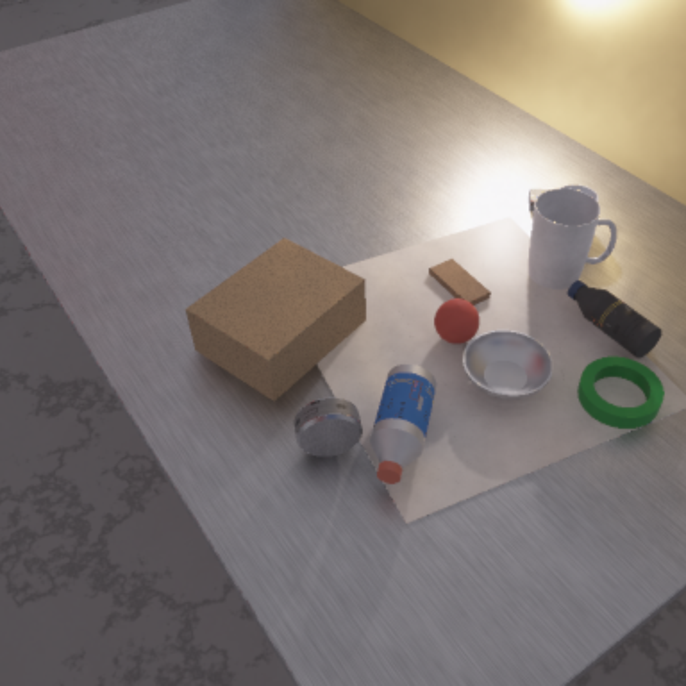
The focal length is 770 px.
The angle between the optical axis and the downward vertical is 44 degrees.
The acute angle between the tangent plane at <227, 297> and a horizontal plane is 0 degrees.
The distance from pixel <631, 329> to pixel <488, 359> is 20.7 cm.
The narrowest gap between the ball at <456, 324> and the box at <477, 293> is 3.5 cm.
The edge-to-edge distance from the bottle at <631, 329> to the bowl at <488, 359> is 10.6 cm.
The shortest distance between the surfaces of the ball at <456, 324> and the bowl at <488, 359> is 0.9 cm.
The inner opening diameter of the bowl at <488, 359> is 11.9 cm.
